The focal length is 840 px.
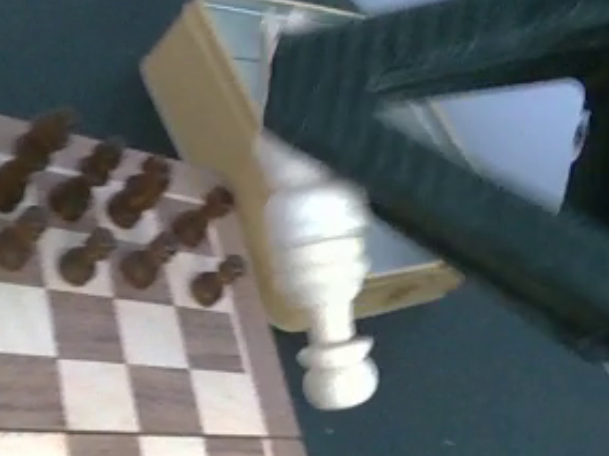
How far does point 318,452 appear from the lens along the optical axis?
1.327 ft

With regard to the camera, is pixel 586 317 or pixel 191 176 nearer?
pixel 586 317

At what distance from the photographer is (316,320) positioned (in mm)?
142

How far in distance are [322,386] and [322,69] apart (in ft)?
0.169

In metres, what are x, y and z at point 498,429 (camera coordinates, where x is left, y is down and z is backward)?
(-0.115, 0.122, -0.519)

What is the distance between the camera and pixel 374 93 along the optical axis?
0.132m

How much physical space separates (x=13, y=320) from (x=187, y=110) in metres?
0.186

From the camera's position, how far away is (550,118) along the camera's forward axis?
0.700 metres

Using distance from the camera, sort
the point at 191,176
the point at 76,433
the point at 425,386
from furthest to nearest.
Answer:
the point at 425,386, the point at 191,176, the point at 76,433

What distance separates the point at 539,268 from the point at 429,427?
36.8cm

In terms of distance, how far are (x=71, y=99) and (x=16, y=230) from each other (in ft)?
0.461

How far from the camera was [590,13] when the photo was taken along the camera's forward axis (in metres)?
0.127

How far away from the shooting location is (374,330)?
48.9 centimetres

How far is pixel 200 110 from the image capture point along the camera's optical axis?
1.456ft

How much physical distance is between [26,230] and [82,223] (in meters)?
0.051

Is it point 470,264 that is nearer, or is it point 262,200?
point 470,264

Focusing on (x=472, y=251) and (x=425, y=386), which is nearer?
(x=472, y=251)

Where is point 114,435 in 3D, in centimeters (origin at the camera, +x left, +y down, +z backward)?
(7.0, 7.7, -30.0)

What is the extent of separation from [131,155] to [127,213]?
0.152ft

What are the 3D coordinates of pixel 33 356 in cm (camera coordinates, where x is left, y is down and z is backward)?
(9.8, 4.7, -29.5)

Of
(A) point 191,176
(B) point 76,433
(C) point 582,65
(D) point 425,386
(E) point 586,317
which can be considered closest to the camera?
(E) point 586,317

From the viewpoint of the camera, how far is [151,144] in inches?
17.49

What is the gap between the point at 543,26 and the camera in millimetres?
128
